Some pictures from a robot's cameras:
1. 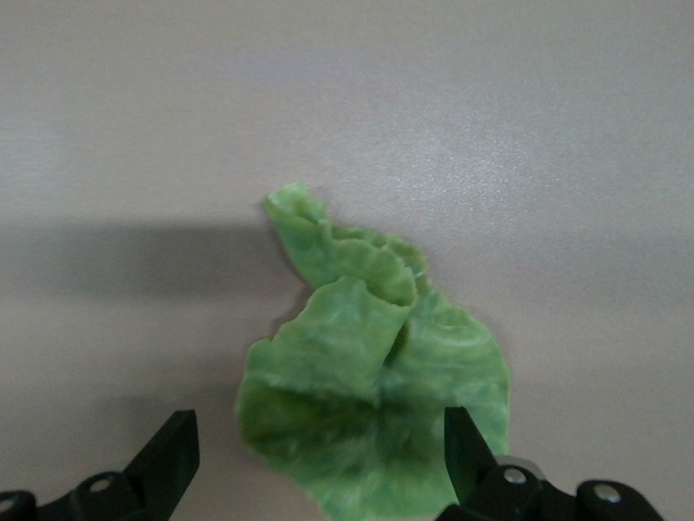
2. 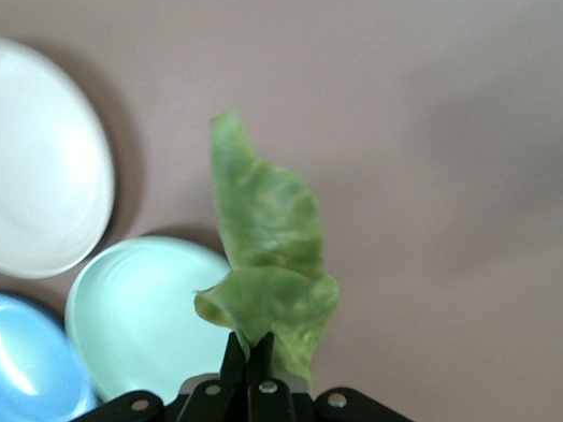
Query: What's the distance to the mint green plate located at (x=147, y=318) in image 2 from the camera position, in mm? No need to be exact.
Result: about 362 mm
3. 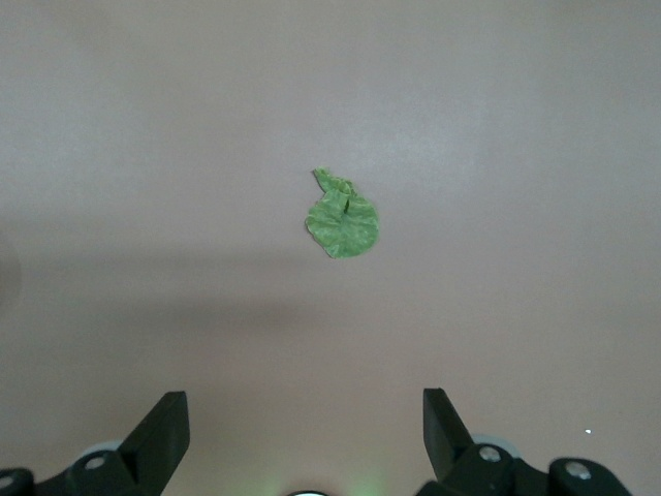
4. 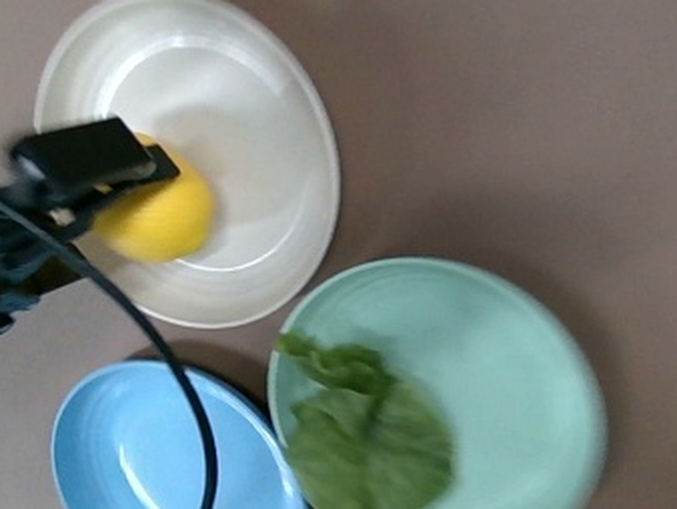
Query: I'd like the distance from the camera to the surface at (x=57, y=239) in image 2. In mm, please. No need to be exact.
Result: about 361 mm
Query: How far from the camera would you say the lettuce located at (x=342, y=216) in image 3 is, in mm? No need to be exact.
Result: about 629 mm
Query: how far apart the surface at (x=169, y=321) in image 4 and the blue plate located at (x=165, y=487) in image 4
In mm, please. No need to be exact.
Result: about 140 mm
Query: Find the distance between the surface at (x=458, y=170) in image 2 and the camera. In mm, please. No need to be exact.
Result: about 286 mm
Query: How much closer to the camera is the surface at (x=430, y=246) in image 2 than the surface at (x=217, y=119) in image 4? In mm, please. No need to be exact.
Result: 160 mm
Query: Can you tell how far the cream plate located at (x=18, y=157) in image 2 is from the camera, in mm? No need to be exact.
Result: about 352 mm
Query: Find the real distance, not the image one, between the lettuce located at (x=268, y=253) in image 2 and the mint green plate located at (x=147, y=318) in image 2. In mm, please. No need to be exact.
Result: about 249 mm
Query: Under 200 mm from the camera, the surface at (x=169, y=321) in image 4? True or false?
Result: false
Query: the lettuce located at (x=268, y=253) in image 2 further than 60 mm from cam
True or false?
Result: true
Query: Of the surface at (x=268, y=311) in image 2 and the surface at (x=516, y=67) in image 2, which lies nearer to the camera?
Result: the surface at (x=268, y=311) in image 2
